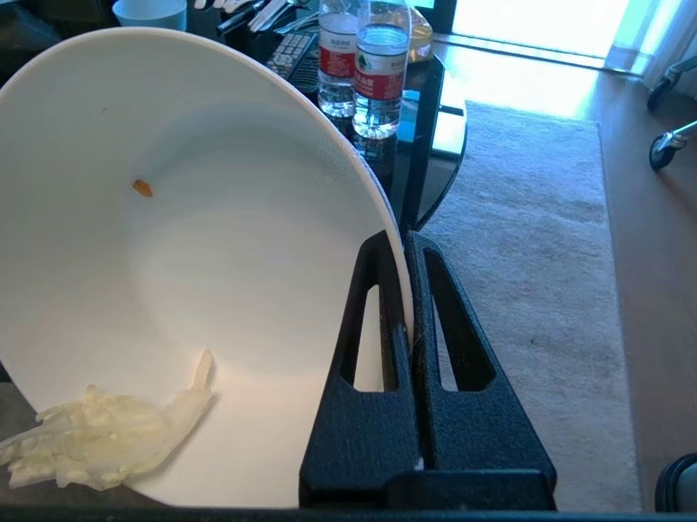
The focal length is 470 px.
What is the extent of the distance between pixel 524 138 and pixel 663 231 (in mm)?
479

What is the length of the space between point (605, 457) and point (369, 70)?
73.2cm

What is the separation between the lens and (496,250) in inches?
43.30

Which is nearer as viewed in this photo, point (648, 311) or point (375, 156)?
point (375, 156)

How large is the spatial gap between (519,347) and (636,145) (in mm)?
930

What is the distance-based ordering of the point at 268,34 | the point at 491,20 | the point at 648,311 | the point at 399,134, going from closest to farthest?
1. the point at 399,134
2. the point at 268,34
3. the point at 648,311
4. the point at 491,20

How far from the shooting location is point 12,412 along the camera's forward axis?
0.816 metres

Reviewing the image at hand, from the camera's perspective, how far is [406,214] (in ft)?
1.753

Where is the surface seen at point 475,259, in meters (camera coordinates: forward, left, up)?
(1.080, -0.297, 0.004)

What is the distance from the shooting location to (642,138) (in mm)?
1455

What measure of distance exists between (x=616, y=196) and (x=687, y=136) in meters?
0.244

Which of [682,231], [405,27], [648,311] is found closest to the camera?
[405,27]

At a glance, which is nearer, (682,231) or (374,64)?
(374,64)

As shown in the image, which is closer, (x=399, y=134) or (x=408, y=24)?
(x=408, y=24)

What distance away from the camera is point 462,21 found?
75.40 inches

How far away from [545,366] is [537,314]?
12.7 centimetres

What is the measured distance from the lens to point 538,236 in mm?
1133

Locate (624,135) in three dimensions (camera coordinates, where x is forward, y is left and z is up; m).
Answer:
(1.463, -0.885, 0.405)

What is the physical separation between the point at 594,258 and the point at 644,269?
0.403ft

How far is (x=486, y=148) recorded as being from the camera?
1388 mm

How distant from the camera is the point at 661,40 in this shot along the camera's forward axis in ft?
5.180

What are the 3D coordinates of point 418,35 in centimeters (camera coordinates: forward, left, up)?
(76.0, -11.5, 37.1)

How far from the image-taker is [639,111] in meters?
1.570
